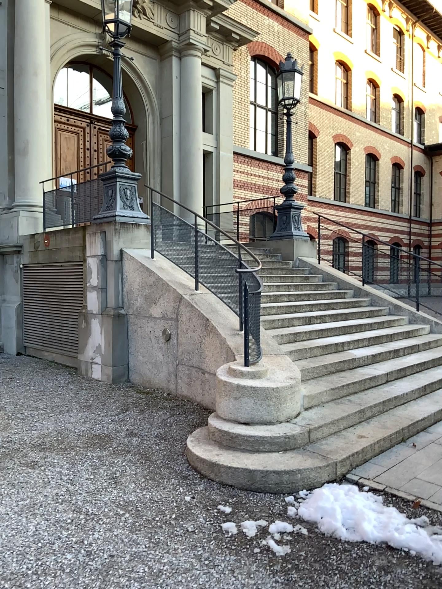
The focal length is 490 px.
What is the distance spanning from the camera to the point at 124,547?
2.83 m

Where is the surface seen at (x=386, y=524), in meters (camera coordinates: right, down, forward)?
(1.08, 1.53, 3.14)

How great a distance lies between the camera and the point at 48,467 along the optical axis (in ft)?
12.6

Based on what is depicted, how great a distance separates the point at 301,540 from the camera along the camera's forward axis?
297cm

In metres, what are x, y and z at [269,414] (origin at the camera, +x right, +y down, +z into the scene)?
(0.43, 1.10, 4.23)

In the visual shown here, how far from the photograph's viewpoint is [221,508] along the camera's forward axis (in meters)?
3.32

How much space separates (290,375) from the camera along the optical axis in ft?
14.7

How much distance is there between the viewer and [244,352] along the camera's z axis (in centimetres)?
466

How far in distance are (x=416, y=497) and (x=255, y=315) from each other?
2.06 meters

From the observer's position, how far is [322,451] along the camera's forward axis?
4.00 m

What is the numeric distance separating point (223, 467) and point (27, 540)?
143 centimetres

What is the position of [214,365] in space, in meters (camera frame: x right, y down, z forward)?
(-0.06, 0.77, 4.80)

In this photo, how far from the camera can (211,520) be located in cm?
317

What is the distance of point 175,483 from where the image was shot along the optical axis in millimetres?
3668
